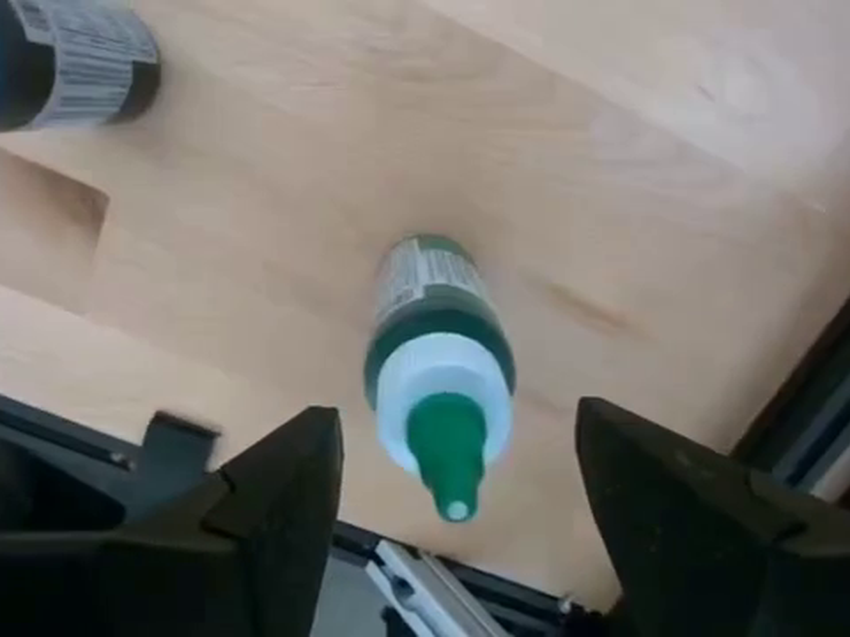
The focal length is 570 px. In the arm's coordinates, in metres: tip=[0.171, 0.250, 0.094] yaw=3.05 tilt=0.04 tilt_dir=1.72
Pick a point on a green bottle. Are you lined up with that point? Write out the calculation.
Green bottle: at (440, 354)
Where the gripper would land: (461, 419)
Offset right in the picture ≈ -0.004 m
Offset up in the picture ≈ 0.011 m
Picture right, in the arm's axes = (cos(yaw), sin(yaw)) = (cos(3.05), sin(3.05)) = (-0.996, 0.091)
Picture up, in the arm's axes = (-sin(yaw), cos(yaw)) = (-0.091, -0.996)
Move = offset right × picture right + offset up × picture up = -0.004 × (-0.996, 0.091) + 0.011 × (-0.091, -0.996) = (0.003, -0.011) m
New position = tip + move = (0.171, 0.250) + (0.003, -0.011) = (0.174, 0.239) m
Length of the move = √(0.003² + (-0.011)²) = 0.011 m
Lined up (within 0.02 m)? 0.011 < 0.02, so yes
